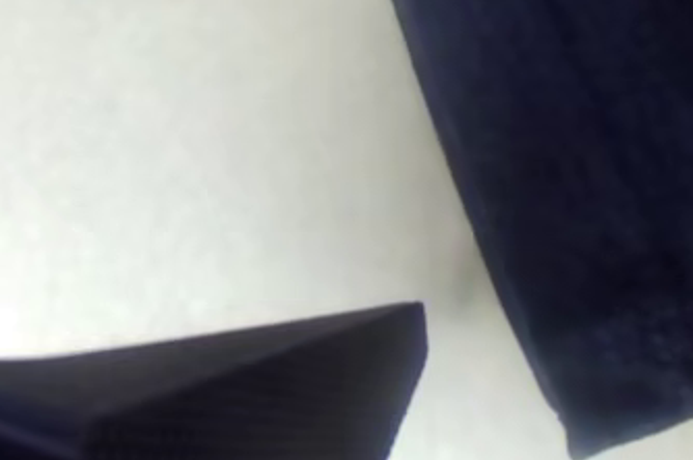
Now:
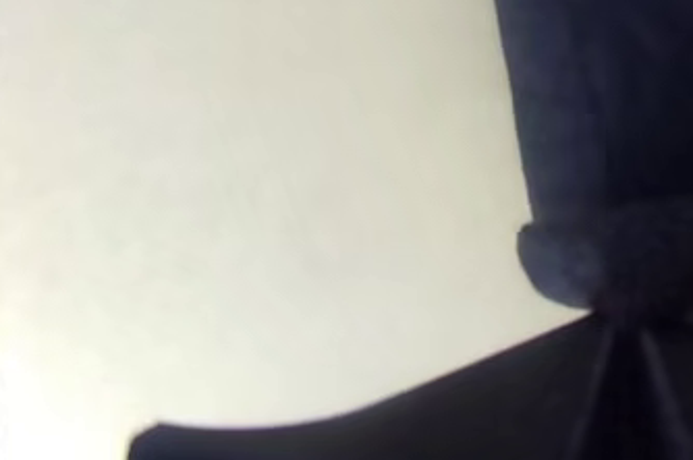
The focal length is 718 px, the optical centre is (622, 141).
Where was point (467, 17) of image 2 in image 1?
out of view
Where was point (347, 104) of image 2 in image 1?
out of view
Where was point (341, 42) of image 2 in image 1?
out of view
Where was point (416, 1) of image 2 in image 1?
out of view
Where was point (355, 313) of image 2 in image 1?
out of view
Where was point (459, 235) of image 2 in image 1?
out of view
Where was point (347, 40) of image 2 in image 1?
out of view
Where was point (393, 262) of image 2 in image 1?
out of view
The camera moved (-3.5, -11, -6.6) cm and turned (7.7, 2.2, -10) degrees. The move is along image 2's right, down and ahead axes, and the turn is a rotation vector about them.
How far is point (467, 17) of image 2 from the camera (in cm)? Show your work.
Same point in image 1: out of view, so can't triangulate
Depth by eye ≈ 24.4 cm
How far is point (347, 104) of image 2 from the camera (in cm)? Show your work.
Same point in image 1: out of view, so can't triangulate
Depth by eye ≈ 23.1 cm
